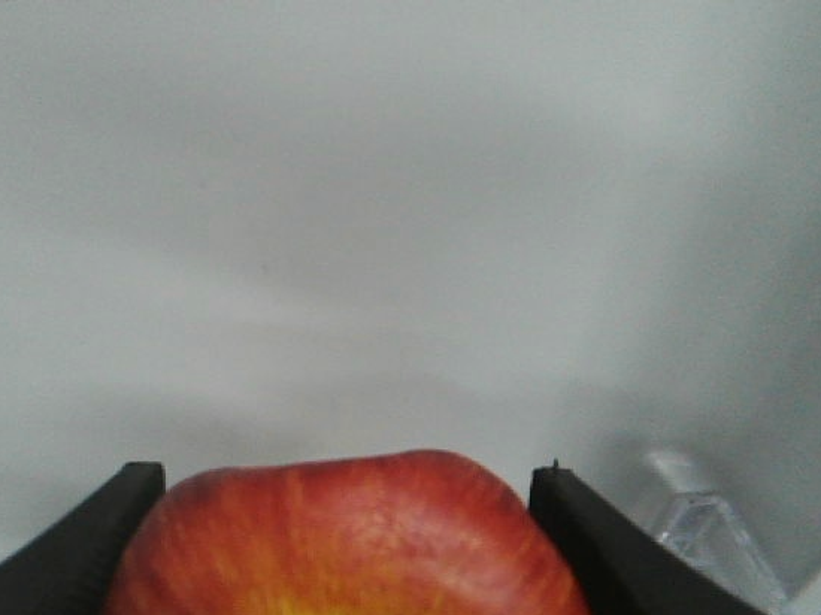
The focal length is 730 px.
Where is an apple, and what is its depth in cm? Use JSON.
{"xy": [379, 585], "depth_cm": 8.8}
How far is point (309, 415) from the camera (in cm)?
17.7
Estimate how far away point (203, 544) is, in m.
0.09
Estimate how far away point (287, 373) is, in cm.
17.1
